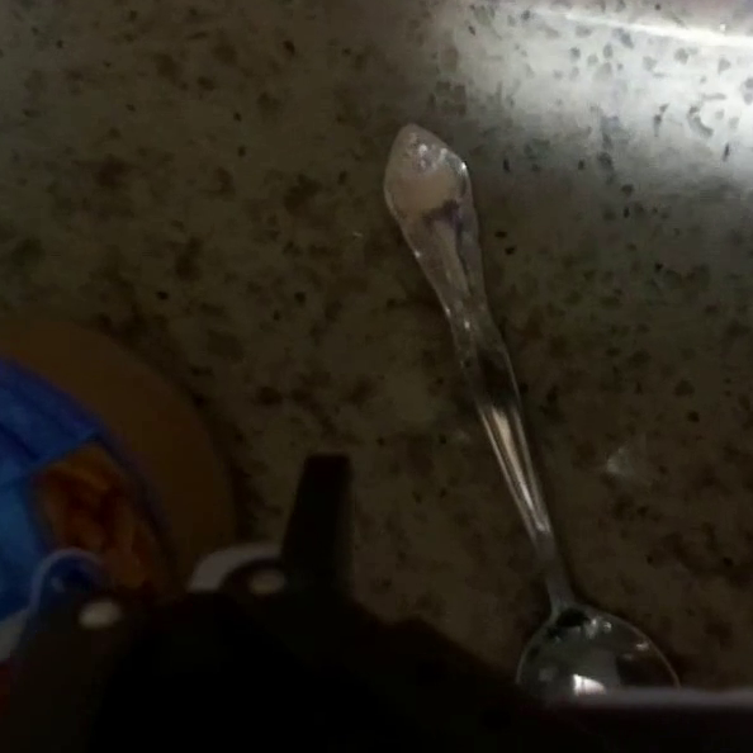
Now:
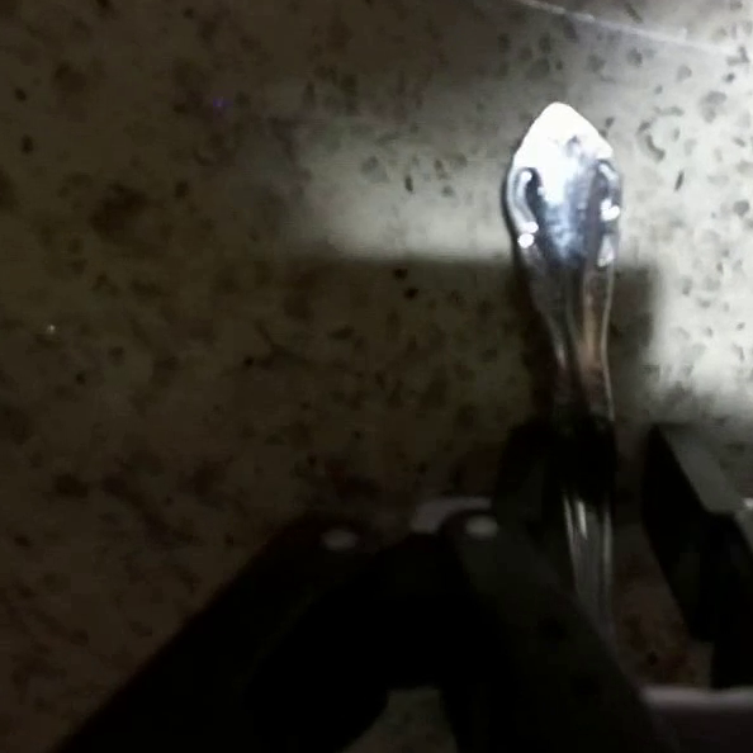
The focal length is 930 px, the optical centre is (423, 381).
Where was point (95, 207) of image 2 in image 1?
[285, 192]
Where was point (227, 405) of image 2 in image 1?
[377, 335]
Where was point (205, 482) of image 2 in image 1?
[362, 394]
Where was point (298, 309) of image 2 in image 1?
[426, 263]
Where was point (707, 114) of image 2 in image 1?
[747, 97]
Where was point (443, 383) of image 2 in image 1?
[538, 319]
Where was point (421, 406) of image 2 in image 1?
[521, 337]
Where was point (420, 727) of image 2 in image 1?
on the gripper
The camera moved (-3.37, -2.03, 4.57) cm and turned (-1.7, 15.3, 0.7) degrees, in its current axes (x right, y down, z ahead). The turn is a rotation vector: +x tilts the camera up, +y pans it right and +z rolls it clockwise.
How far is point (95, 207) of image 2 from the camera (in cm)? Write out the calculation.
In image 1: (285, 192)
Lens distortion: small
Corrected for the turn = (285, 192) rotated by (1.7, -15.3, -0.7) degrees = (9, 150)
Parallax in x = 9 - 95 = -86 px
Pixels from centre = 9 - 423 = -414 px
Depth = (focal length × move right - pixels from centre × move ahead) / parallax = (930 × (-3.37) - (-414) × 4.57) / (-86) = (-3134.1 - (-1891.98)) / (-86) = -1242.12 / (-86) = 14.4 cm
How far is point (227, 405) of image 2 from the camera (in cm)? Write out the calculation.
In image 1: (377, 335)
Lens distortion: small
Corrected for the turn = (377, 335) rotated by (1.7, -15.3, -0.7) degrees = (117, 306)
Parallax in x = 117 - 227 = -110 px
Pixels from centre = 117 - 423 = -306 px
Depth = (focal length × move right - pixels from centre × move ahead) / parallax = (930 × (-3.37) - (-306) × 4.57) / (-110) = (-3134.1 - (-1398.42)) / (-110) = -1735.68 / (-110) = 15.8 cm
